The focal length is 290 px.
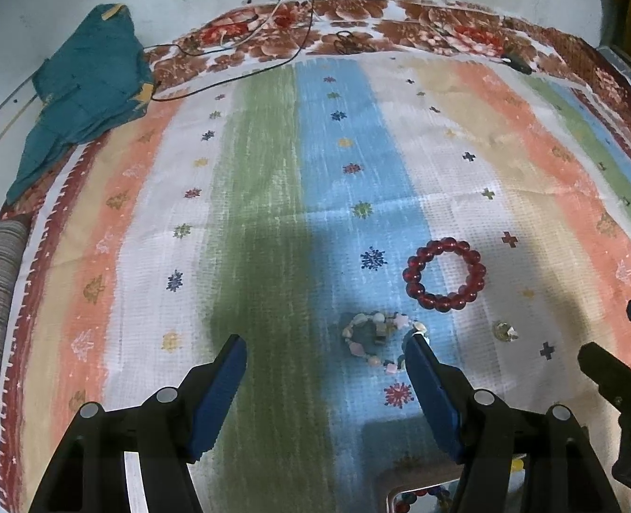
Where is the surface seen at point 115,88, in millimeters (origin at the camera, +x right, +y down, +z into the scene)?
(-473, -401, 474)

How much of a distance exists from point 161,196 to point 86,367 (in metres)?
0.223

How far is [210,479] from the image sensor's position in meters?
0.160

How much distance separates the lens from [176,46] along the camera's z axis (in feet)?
1.924

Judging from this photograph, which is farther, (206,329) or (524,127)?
(524,127)

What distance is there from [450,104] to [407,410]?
0.424 metres

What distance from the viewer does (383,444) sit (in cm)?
17.2

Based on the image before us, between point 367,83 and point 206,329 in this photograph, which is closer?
point 206,329

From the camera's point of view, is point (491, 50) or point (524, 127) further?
point (491, 50)

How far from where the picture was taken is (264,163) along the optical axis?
13.05 inches

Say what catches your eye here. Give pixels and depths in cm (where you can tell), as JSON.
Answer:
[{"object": "red bead bracelet", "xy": [445, 274]}, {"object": "pale pastel bead bracelet", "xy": [378, 341]}, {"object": "teal cloth", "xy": [84, 84]}, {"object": "square tin", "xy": [419, 508], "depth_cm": 13.6}]

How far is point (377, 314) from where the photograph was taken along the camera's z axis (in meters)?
0.226

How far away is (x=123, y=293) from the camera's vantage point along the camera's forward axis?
0.256m

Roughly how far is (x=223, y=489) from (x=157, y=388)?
102 millimetres

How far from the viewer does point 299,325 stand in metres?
0.227

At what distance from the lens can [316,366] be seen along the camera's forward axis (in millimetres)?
208

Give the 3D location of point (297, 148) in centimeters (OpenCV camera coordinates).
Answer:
(-2.3, -13.4, 33.9)

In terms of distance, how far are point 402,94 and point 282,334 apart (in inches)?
15.40
